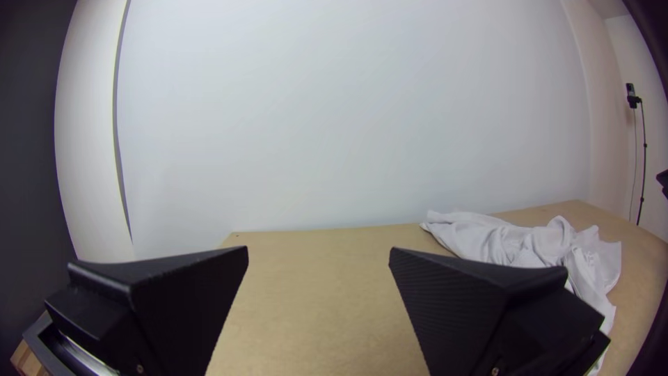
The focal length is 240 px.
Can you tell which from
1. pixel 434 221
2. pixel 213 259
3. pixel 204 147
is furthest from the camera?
pixel 204 147

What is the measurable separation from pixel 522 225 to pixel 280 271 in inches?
23.10

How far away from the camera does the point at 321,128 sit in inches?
21.39

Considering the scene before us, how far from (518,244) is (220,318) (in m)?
0.495

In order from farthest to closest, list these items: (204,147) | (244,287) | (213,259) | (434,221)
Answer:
1. (204,147)
2. (434,221)
3. (244,287)
4. (213,259)

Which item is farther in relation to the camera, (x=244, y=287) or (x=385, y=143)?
(x=385, y=143)

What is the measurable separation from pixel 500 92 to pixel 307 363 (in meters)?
0.783

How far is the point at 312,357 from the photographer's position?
0.201 metres

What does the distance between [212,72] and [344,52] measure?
0.335 metres

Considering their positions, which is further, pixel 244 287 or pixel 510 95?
pixel 510 95

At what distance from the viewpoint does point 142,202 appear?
58.0cm

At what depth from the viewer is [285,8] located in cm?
48.8

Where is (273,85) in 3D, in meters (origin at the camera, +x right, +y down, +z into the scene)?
(-0.106, -0.248, 0.526)

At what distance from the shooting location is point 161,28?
490 millimetres

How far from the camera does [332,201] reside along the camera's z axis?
0.574m

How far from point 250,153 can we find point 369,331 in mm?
458

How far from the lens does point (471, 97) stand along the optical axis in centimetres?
52.2

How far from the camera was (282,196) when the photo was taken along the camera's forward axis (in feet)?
1.874

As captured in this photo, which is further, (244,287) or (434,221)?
(434,221)

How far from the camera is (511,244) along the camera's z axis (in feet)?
1.058

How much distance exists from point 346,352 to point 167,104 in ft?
2.240

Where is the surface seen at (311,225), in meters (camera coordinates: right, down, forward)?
(-0.018, 0.085, 0.584)

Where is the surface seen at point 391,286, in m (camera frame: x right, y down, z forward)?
(0.105, 0.140, 0.319)
